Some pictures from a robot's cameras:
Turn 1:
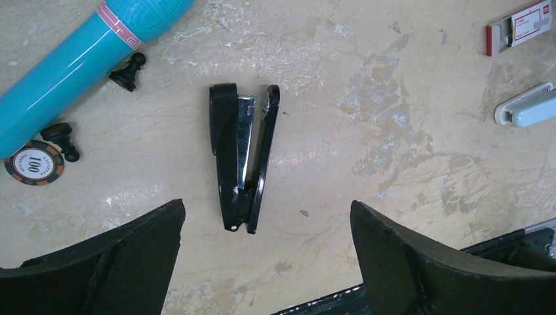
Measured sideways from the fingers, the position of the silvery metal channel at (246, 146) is 2.6cm to the left.
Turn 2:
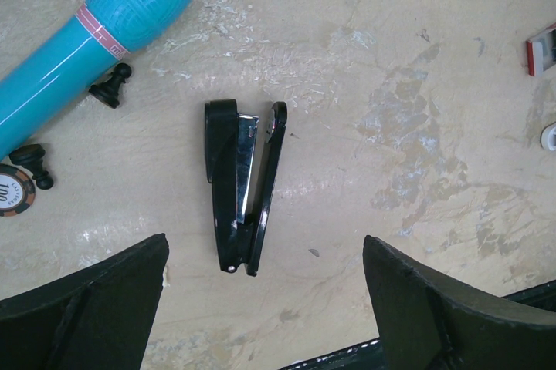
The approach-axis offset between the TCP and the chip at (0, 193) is 7.8cm.
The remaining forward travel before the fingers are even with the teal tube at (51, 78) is 10.8cm.
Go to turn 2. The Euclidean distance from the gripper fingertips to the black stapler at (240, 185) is 13.1cm.
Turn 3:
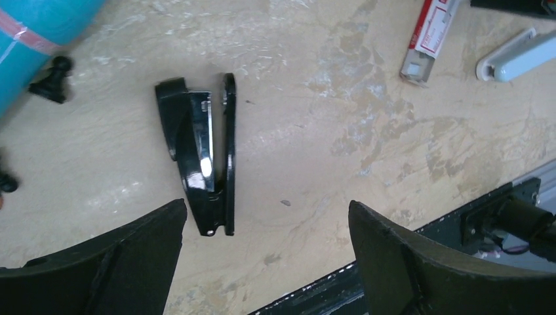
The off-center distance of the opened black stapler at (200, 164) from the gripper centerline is 6.3cm to the left.
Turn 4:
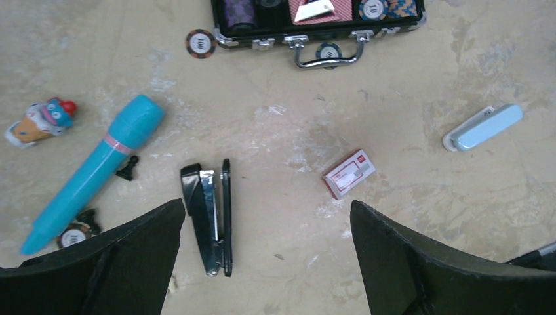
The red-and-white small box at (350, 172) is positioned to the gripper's right.
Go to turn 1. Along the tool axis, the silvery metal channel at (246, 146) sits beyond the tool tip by 10.9cm.
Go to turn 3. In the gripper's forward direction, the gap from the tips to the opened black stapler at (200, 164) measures 8.1cm.
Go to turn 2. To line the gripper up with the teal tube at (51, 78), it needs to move 13.7cm to the left.
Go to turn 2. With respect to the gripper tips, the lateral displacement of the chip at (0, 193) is 20.0cm to the left.
